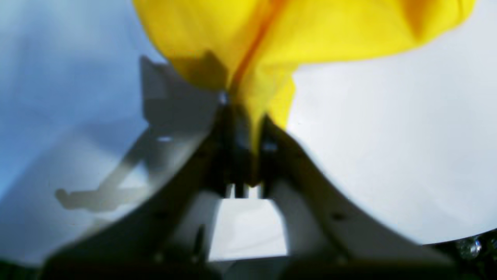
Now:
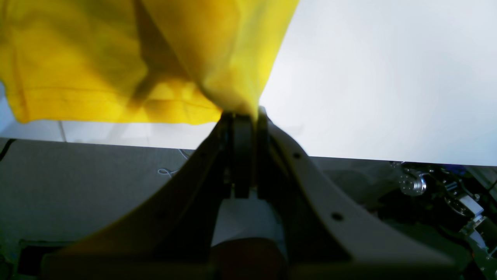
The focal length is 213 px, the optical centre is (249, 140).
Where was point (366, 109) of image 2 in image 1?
[435, 207]
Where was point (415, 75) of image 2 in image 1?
[474, 176]
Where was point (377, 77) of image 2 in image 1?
[443, 183]
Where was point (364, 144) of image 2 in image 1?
[435, 233]
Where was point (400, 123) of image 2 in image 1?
[465, 212]
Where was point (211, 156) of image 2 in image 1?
on the gripper
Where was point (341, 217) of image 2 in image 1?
on the gripper
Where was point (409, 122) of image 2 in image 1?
[472, 210]
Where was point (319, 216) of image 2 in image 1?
on the gripper
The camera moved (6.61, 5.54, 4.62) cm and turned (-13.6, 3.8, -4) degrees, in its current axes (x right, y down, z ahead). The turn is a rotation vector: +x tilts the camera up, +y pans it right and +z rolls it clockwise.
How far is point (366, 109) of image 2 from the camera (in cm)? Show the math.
In image 1: (435, 207)
Lens distortion: small
With the camera's turn undone = (435, 207) rotated by (13.6, -3.8, 4) degrees = (401, 163)
Shift in y = 163 − 109 = 54 px
Pixels from centre = 163 − 140 = 23 px
Depth = (focal length × move down − pixels from centre × move ahead) ÷ shift = (213 × 5.54 − 23 × 4.62) ÷ 54 = (1180.02 − 106.26) ÷ 54 = 1073.76 ÷ 54 = 19.9 cm
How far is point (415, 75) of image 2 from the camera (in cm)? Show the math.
In image 1: (474, 176)
Lens distortion: too large to triangulate
Estimated depth ≈ 18.1 cm
